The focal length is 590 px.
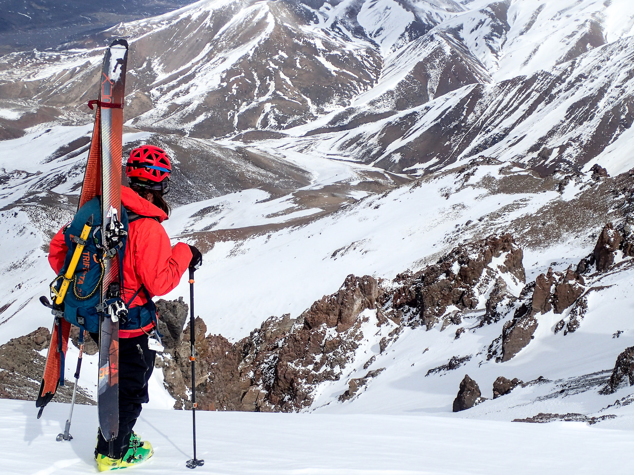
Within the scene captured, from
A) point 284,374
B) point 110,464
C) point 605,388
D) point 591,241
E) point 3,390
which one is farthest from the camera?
point 591,241

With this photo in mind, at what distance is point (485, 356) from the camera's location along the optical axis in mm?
16427

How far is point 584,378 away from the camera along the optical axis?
38.2 ft

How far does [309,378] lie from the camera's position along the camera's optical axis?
69.3 ft

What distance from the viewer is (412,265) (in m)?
30.5

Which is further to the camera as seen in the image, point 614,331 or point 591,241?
point 591,241

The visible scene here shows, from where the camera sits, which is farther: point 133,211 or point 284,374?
point 284,374

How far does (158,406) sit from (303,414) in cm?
1132

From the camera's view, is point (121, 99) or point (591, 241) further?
point (591, 241)

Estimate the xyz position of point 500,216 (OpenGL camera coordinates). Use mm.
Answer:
(10309, 1179, -33361)

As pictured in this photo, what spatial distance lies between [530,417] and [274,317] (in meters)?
18.4

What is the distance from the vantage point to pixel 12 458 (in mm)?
4391

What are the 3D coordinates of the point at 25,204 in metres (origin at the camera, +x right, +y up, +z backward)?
(-29.42, 3.29, -59.31)

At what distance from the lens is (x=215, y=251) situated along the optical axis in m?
41.9

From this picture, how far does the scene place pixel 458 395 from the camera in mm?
13254

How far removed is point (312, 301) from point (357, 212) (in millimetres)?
14529

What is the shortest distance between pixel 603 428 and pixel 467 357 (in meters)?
10.2

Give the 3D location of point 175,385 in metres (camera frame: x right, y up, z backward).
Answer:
(-4.79, -5.00, -19.85)

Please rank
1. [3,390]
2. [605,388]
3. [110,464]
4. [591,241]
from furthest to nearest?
[591,241], [3,390], [605,388], [110,464]

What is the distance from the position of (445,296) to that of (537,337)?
630cm

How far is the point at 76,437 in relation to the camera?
18.0 ft

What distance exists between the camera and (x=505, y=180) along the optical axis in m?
38.7

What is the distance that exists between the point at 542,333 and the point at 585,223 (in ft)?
48.4
